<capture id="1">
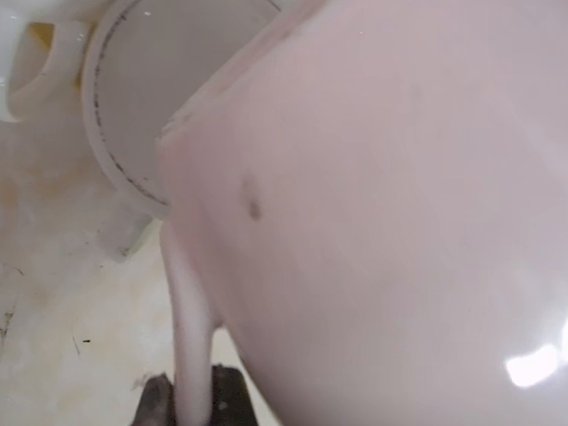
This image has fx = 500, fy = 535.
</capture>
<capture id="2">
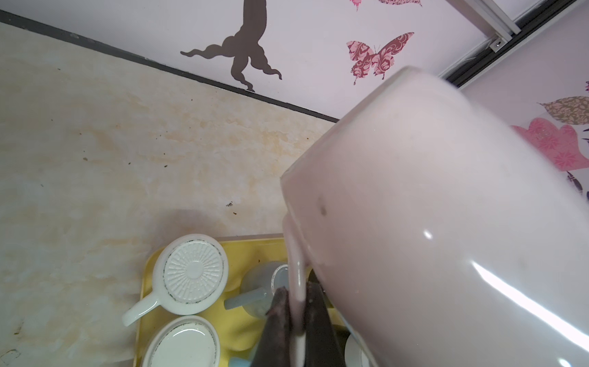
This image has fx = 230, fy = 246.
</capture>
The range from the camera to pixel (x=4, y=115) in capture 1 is 162 mm.
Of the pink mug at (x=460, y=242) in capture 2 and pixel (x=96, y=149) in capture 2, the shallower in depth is the pink mug at (x=460, y=242) in capture 2.
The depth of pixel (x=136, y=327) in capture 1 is 256 mm.
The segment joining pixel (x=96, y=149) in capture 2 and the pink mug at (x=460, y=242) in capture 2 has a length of 495 mm.
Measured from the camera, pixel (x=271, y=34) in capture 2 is 528 mm away.
